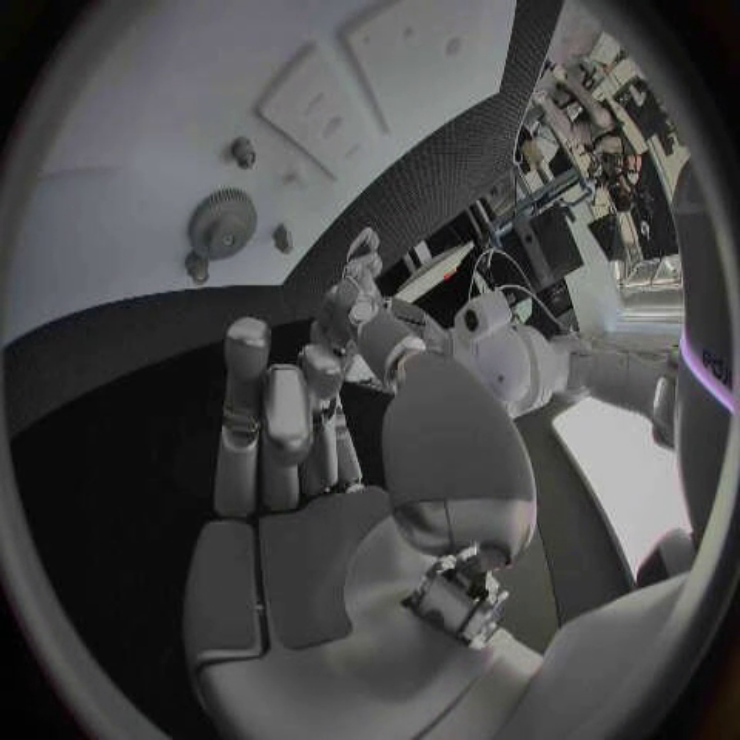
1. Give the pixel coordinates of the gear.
x=224, y=221
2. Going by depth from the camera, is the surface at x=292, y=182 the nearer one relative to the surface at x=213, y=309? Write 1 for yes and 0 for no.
1
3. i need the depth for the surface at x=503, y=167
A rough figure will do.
Roughly 34 centimetres.
